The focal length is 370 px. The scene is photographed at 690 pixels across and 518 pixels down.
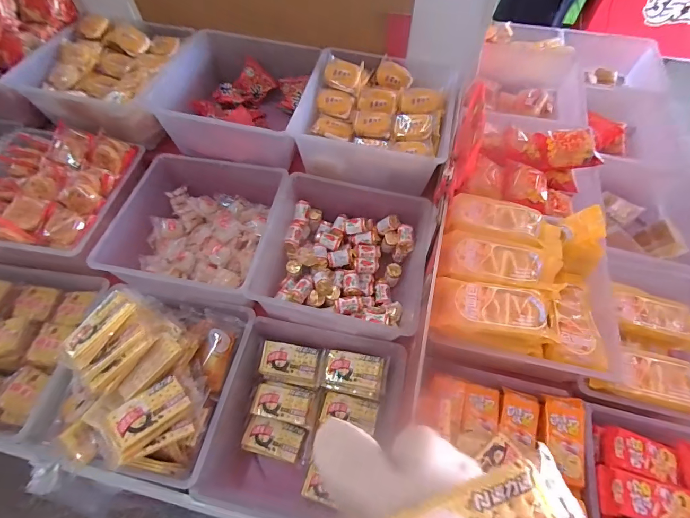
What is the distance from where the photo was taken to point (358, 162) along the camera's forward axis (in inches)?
27.91

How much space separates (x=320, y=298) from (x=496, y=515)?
0.51 metres

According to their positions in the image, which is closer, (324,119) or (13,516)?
(324,119)

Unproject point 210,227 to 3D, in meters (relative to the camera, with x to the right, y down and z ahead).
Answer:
(-0.276, -0.064, 0.752)

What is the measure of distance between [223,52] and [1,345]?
757 mm

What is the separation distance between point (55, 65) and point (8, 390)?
2.036 feet

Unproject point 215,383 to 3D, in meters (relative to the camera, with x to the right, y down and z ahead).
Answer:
(-0.215, 0.207, 0.610)

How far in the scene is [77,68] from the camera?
744mm

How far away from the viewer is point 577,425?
57.1 cm

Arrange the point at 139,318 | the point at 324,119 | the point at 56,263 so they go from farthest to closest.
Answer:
the point at 56,263, the point at 324,119, the point at 139,318

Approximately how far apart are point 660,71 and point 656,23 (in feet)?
3.34

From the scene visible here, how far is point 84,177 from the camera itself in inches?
26.22

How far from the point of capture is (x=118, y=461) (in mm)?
488

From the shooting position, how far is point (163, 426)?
1.726ft

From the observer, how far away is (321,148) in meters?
0.70

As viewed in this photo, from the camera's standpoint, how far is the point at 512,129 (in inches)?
32.36

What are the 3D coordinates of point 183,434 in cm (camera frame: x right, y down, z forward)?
(-24.1, 26.1, 54.7)

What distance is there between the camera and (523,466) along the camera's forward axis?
22.5 cm

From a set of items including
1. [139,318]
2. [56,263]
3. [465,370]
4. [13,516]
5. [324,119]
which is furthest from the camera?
[13,516]

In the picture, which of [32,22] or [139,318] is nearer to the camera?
[139,318]

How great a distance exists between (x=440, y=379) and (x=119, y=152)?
726 millimetres

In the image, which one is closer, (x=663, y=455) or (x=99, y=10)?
(x=663, y=455)

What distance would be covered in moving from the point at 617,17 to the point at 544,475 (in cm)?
234.3
